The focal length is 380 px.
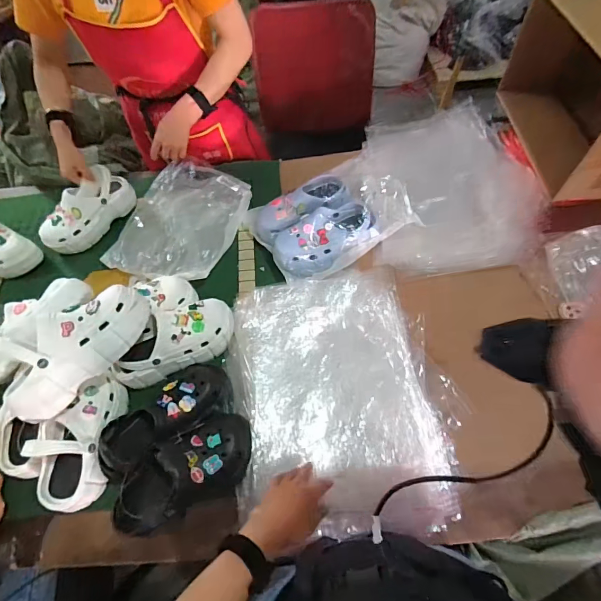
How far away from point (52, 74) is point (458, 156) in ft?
3.113

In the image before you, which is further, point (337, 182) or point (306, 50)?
point (306, 50)

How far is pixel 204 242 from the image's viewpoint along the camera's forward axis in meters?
0.896

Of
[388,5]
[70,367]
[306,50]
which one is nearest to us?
[70,367]

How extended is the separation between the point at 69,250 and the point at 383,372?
80.1 centimetres

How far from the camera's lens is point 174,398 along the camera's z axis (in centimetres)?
66.0

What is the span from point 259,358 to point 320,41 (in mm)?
1114

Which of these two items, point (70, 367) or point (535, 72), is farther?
point (535, 72)

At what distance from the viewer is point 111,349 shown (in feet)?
2.057

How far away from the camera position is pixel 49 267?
0.968 m

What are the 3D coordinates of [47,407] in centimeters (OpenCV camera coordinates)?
(-40.5, 17.1, 60.3)

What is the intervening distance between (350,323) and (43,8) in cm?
85.5

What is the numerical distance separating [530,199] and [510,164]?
0.110 m

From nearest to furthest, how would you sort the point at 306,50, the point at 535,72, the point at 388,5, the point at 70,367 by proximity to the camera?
the point at 70,367 → the point at 535,72 → the point at 306,50 → the point at 388,5

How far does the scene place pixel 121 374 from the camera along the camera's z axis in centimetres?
72.1

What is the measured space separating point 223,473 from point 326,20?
133.1 cm

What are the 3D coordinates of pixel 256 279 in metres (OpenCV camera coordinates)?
(-0.101, -0.050, 0.871)

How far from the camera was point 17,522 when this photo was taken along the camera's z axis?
0.652 meters

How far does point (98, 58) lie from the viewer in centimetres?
77.7

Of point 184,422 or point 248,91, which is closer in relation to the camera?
point 184,422

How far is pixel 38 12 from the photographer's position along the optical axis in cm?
74.5

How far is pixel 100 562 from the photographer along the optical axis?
63.9 cm

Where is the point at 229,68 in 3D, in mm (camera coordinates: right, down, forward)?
(-147, -482, 781)
